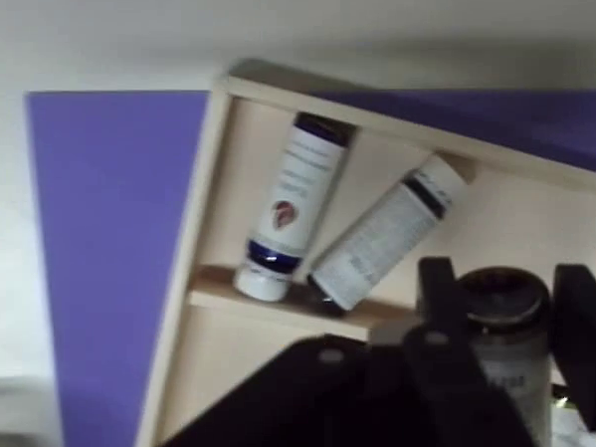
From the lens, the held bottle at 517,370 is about 0.159 m away.
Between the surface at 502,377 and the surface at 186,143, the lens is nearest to the surface at 502,377.
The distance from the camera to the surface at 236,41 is 0.310 m.
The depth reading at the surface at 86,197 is 0.320 m.
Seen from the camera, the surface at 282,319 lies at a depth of 0.315 m.
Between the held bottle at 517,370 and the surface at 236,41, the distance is 0.201 m.
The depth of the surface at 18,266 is 0.325 m.
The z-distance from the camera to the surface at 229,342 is 0.326 m.
